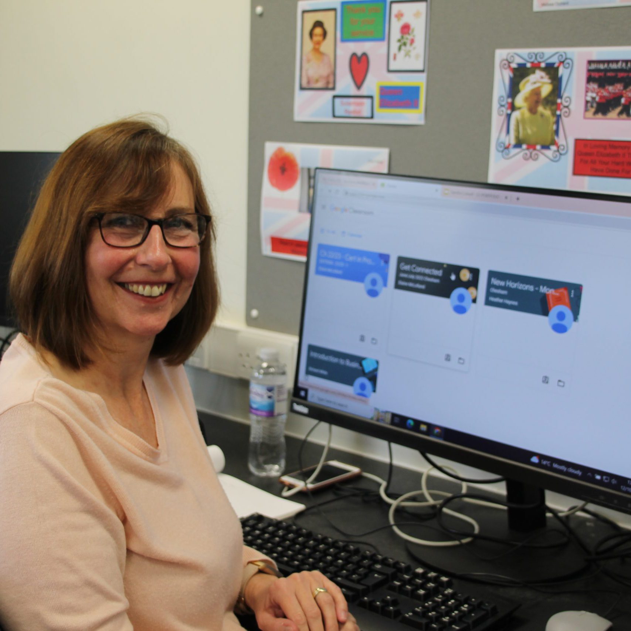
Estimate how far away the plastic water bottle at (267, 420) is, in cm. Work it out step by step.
Edge pixels: (269, 348), (267, 477)
Real size ≈ 24.9 cm
Size in pixels = √((269 - 267)² + (477 - 348)²) = 129 px
Focal length ≈ 800 px
Distance from the camera = focal length · real size / size in pixels = 800 · 24.9 / 129 = 154.4 cm
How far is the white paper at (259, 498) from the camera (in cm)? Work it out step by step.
Edge pixels: (218, 475), (304, 509)
Real size ≈ 15.5 cm
Size in pixels = √((304 - 218)² + (509 - 475)²) = 92 px
Distance from the camera = focal length · real size / size in pixels = 800 · 15.5 / 92 = 134.8 cm
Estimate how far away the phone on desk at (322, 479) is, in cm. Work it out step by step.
Edge pixels: (287, 487), (354, 466)
Real size ≈ 12.8 cm
Size in pixels = √((354 - 287)² + (487 - 466)²) = 70 px
Distance from the camera = focal length · real size / size in pixels = 800 · 12.8 / 70 = 146.3 cm
